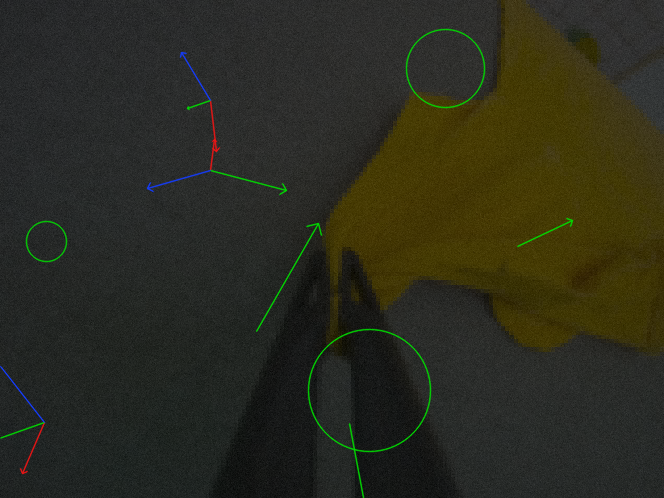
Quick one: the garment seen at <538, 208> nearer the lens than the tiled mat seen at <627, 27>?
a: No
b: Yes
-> b: Yes
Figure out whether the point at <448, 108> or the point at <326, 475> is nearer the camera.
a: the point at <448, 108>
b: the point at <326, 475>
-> b: the point at <326, 475>
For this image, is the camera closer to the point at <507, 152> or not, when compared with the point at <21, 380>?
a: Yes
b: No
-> b: No
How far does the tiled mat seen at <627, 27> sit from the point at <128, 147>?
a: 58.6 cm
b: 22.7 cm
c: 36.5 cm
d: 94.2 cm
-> d: 94.2 cm
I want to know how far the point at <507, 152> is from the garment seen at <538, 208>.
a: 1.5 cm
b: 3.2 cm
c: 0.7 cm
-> b: 3.2 cm
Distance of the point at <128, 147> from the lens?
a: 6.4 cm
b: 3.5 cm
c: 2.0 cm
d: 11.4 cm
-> d: 11.4 cm
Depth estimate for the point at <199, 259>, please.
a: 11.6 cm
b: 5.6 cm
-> a: 11.6 cm
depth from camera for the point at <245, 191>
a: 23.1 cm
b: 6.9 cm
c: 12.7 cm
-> c: 12.7 cm
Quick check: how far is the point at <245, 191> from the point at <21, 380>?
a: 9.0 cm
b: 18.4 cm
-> a: 9.0 cm
